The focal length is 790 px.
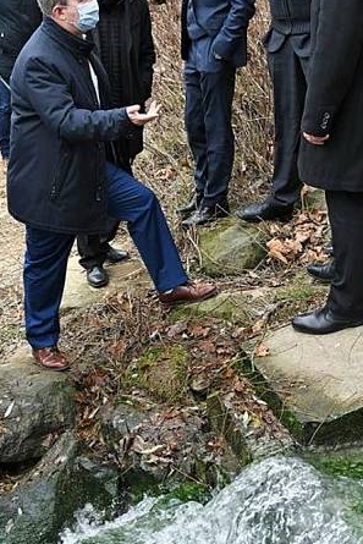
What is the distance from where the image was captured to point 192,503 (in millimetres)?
3363

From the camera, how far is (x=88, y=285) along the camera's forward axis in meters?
5.13

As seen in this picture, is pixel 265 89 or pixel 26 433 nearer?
pixel 26 433

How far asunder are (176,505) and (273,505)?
506mm

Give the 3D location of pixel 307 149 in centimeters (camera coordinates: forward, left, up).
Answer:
(346, -55, 53)

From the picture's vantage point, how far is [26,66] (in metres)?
3.52

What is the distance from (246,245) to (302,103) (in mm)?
899

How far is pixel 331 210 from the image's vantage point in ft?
11.5

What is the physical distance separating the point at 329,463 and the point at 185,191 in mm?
2957

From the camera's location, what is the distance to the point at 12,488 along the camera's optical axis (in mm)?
3624

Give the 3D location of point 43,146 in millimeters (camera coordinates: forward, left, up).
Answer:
(3622, 639, 582)

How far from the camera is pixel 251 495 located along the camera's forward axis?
10.3 ft

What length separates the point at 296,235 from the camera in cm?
466

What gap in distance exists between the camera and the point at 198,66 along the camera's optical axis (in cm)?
464

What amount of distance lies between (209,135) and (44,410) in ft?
6.31

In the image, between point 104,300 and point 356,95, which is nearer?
point 356,95

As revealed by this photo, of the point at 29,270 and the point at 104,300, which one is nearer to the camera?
the point at 29,270

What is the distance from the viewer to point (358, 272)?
3528 mm

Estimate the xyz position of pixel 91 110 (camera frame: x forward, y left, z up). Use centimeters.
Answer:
(368, 42, 76)

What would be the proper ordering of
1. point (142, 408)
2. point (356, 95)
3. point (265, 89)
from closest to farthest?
point (356, 95)
point (142, 408)
point (265, 89)

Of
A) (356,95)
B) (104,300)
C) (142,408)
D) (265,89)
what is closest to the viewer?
(356,95)

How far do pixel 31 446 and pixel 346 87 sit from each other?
218 centimetres

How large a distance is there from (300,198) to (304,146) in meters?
1.41
